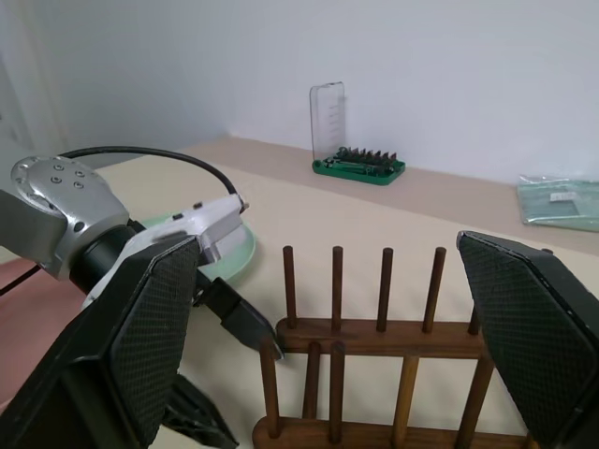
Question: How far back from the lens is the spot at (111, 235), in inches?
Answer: 9.2

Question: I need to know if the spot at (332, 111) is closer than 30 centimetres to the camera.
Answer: No.

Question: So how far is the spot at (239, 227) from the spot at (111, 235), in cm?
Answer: 9.3

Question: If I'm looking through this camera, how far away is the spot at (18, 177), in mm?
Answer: 211

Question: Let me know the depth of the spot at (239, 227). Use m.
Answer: 0.200

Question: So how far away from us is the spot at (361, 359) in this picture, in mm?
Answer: 297

